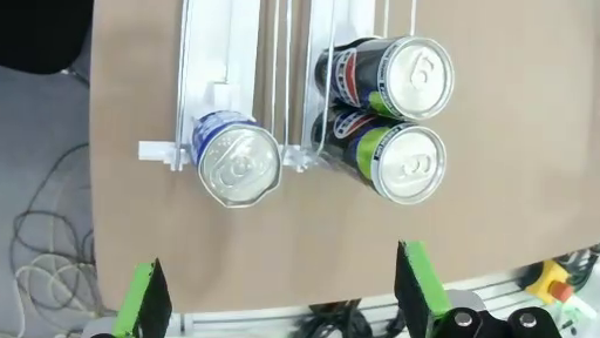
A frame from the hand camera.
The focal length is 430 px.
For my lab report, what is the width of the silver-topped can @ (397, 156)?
Around 47 mm, I'd say.
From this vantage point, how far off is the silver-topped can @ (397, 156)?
It's 270 mm away.
